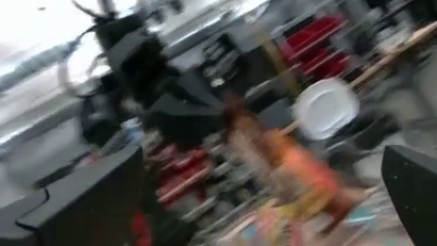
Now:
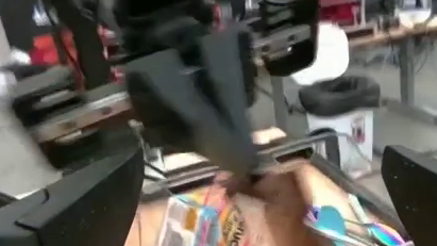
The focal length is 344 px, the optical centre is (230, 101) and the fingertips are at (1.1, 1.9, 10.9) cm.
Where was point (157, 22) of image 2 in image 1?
[154, 86]
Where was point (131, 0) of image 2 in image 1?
[138, 84]
